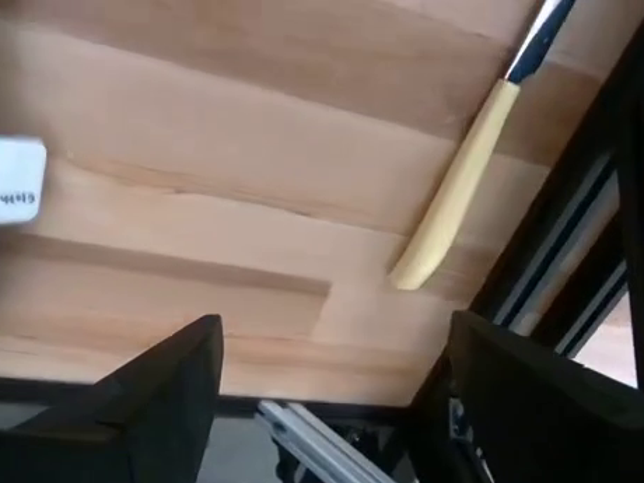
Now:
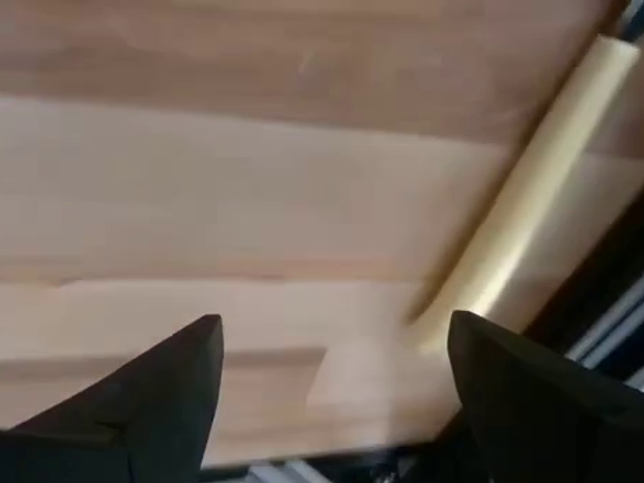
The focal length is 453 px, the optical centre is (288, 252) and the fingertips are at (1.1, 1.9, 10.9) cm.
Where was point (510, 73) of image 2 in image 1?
[453, 92]
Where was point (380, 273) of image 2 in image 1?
[370, 223]
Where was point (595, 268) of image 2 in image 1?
[512, 247]
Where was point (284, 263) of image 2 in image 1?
[312, 202]
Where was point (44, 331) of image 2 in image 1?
[154, 229]
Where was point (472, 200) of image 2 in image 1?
[430, 177]
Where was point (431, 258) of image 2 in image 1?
[404, 217]
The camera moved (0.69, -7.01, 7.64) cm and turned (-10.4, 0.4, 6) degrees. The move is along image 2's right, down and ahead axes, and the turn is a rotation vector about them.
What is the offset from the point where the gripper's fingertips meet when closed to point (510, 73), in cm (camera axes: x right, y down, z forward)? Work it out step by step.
In image 1: (453, 92)
Lens distortion: small
Without the rotation = (453, 92) rotated by (10.4, -0.4, -6) degrees = (441, -26)
Parallax in y = -26 - 73 = -99 px
Pixels from centre = -26 - 252 = -278 px
Depth = (focal length * move down - pixels from centre * move ahead) / parallax = (453 * (-7.01) - (-278) * 7.64) / (-99) = (-3175.53 - (-2123.92)) / (-99) = -1051.61 / (-99) = 10.6 cm
Right of the camera = (x - centre x) * depth / focal length = (510 - 288) * 10.6 / 453 = 5.2 cm
Down from the camera = (y - centre y) * depth / focal length = (73 - 252) * 10.6 / 453 = -4.2 cm
From the fingertips = (right, down, depth) - fingertips = (5.2, -4.2, 10.6) - (1.1, 1.9, 10.9) = (4.1, -6.1, -0.3) cm
Between the fingers? no
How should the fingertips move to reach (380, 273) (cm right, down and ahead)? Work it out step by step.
In image 1: (370, 223)
Lens distortion: small
Without the rotation = (370, 223) rotated by (10.4, -0.4, -6) degrees = (361, 130)
Parallax in y = 130 - 273 = -143 px
Pixels from centre = 130 - 252 = -122 px
Depth = (focal length * move down - pixels from centre * move ahead) / parallax = (453 * (-7.01) - (-122) * 7.64) / (-143) = (-3175.53 - (-932.08)) / (-143) = -2243.45 / (-143) = 15.7 cm
Right of the camera = (x - centre x) * depth / focal length = (380 - 288) * 15.7 / 453 = 3.2 cm
Down from the camera = (y - centre y) * depth / focal length = (273 - 252) * 15.7 / 453 = 0.7 cm
From the fingertips = (right, down, depth) - fingertips = (3.2, 0.7, 15.7) - (1.1, 1.9, 10.9) = (2.1, -1.2, 4.8) cm
Between the fingers? no
